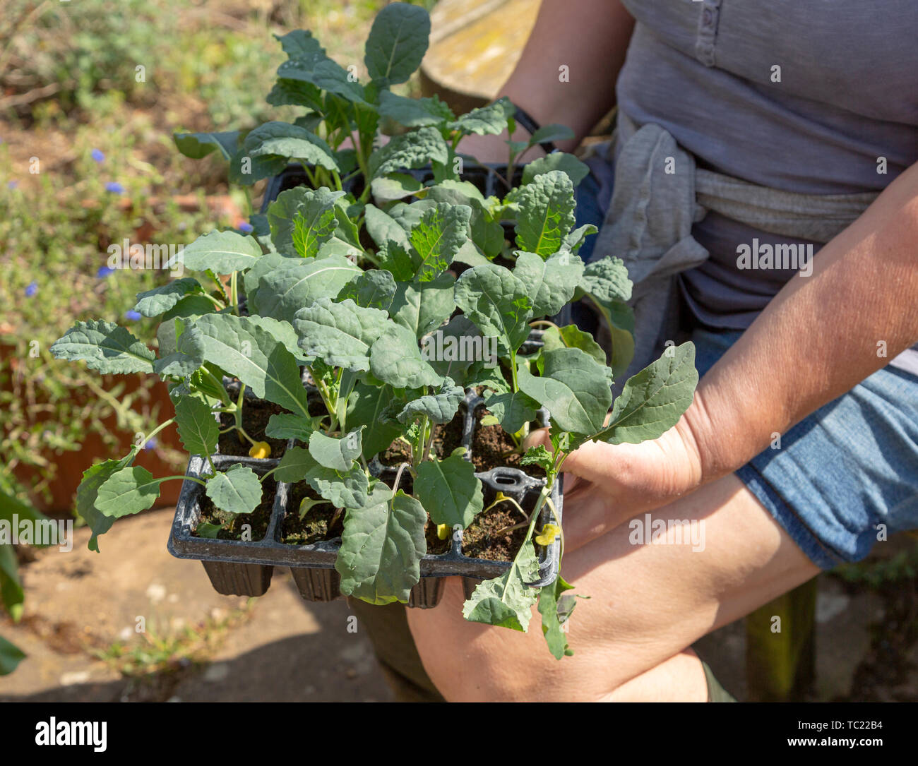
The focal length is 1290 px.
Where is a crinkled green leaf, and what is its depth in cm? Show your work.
Position in the image: (253, 358)
Edge pixels: (202, 316), (308, 411)
Span in pixels = sqrt((308 - 202)^2 + (411 - 316)^2) = 142 px
Real span ≈ 8.2 cm
Distance = focal length * real span / span in pixels = 1290 * 8.2 / 142 = 74.5 cm
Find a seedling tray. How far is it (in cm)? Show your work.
Position in the image: (322, 556)
Edge pixels: (168, 548), (559, 517)
Span in pixels = sqrt((559 - 168)^2 + (548 - 517)^2) = 392 px
Real span ≈ 23.5 cm
Distance = focal length * real span / span in pixels = 1290 * 23.5 / 392 = 77.3 cm
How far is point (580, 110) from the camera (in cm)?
105.9
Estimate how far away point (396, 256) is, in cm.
77.1
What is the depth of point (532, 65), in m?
1.054
